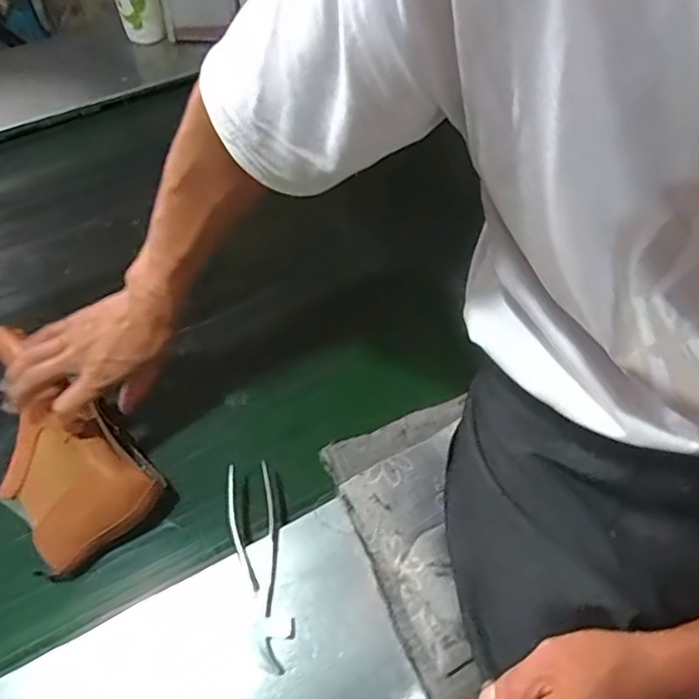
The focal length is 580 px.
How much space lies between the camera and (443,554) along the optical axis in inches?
20.47

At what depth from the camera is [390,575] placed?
0.542m

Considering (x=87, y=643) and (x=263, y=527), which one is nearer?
(x=87, y=643)

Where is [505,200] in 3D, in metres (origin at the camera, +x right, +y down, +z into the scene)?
(0.081, -0.077, 0.300)

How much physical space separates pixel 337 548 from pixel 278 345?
28.6 centimetres

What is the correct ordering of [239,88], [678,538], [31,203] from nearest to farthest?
[239,88], [678,538], [31,203]

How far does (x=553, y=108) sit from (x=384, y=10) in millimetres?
82

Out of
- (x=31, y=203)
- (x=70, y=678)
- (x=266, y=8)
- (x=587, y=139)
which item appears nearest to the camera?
(x=587, y=139)

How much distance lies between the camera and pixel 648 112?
216mm

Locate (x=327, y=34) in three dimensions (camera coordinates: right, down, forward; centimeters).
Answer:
(-1.1, -15.8, 29.0)

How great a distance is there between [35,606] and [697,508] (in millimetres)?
607

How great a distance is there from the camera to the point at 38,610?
57.7 centimetres

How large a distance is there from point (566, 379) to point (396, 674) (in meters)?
0.320

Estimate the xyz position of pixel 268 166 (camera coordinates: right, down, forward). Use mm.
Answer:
(-58, -131, 411)

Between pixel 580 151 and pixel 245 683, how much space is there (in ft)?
1.677

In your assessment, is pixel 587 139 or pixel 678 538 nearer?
pixel 587 139

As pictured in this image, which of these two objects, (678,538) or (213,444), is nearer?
(678,538)

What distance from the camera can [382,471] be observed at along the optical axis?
564 millimetres

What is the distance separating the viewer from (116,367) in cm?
55.6

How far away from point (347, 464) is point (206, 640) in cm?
21.0

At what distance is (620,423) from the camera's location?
36.4cm

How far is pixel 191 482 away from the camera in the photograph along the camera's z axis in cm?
64.7

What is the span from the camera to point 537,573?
430 millimetres
